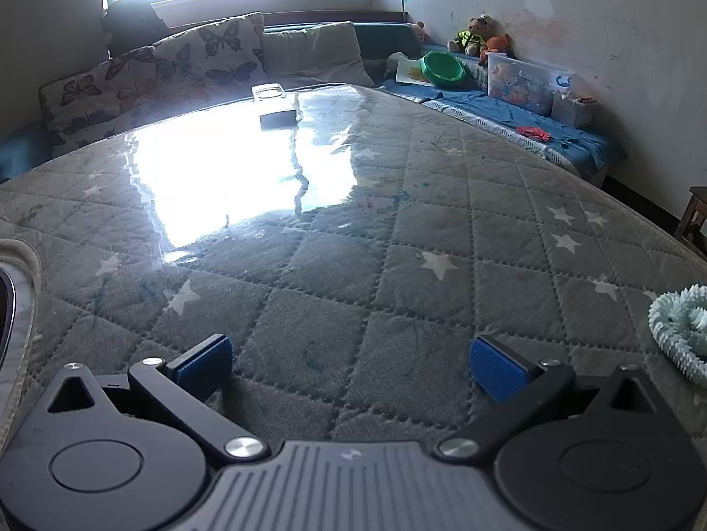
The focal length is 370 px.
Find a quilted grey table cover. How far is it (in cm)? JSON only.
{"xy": [352, 247], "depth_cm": 20.1}
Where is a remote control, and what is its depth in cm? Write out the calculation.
Location: (276, 109)
Edges: (257, 109), (291, 103)
Apparent size = √((291 − 257)² + (109 − 103)²) = 35 px
True size ≈ 4.1 cm
Depth = focal length × true size / apparent size = 370 × 4.1 / 35 = 43.3 cm
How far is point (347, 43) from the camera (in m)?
1.989
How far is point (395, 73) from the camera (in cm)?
229.9
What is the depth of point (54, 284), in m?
0.169
